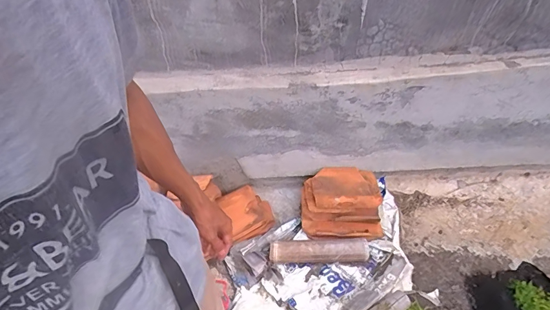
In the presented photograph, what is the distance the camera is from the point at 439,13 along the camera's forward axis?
3.611ft

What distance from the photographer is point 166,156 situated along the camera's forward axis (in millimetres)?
537

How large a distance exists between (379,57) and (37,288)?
114.0cm

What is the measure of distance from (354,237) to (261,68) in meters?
0.74

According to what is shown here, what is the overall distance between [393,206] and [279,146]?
0.57 meters

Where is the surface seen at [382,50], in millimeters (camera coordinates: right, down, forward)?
(344, -336, 1187)

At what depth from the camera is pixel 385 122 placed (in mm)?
1362

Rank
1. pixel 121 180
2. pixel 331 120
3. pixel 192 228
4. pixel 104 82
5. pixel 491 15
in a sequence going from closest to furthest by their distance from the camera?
pixel 104 82
pixel 121 180
pixel 192 228
pixel 491 15
pixel 331 120

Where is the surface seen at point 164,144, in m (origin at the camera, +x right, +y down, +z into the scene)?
(-0.158, -0.014, 0.532)

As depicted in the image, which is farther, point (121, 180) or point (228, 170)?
point (228, 170)

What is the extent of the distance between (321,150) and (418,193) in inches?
20.36

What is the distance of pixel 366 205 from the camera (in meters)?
1.38

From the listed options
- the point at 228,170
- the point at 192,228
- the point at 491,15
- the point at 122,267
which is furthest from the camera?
the point at 228,170

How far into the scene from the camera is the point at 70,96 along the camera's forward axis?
225 mm

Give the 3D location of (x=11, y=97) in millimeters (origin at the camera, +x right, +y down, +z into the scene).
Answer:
(-133, -29, 187)

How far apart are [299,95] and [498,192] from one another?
1039mm

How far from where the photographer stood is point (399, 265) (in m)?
1.41

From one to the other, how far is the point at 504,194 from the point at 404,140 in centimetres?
57.5

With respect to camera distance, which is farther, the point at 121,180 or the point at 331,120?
the point at 331,120

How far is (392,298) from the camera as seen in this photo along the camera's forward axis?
1293 millimetres

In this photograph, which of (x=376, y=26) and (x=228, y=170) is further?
(x=228, y=170)

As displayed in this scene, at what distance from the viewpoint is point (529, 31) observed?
113.6 cm

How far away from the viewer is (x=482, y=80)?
4.025 feet
